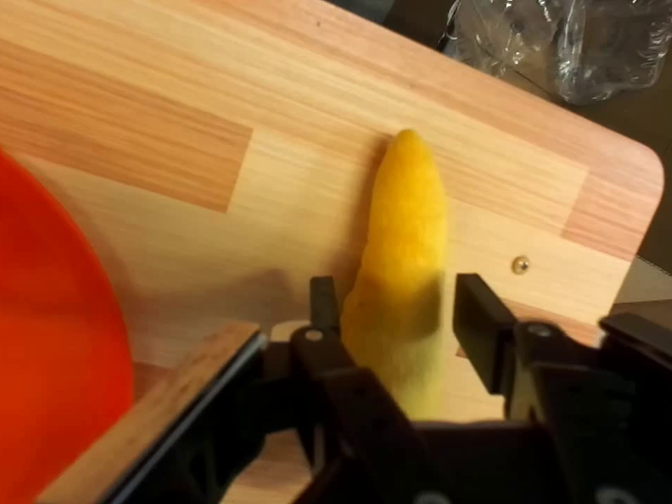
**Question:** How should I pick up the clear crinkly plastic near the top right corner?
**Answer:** Pinch a loose fold gently, since it looks thin and flimsy.

**Question:** Which one is less deep in the scene, the spot at pixel 406,63 or the spot at pixel 579,330?
**Answer:** The spot at pixel 406,63.

**Question:** distance camera the spot at pixel 435,78
Give it in m. Roughly is fine.
**Answer:** ~0.19 m.

**Question:** Distance from camera to the spot at 407,210: does it exceed 0.3 m? (Y/N)
**Answer:** N.

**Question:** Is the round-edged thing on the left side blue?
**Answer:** No, it's orange-red.

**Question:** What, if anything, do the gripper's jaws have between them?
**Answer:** A long, tapered yellow object

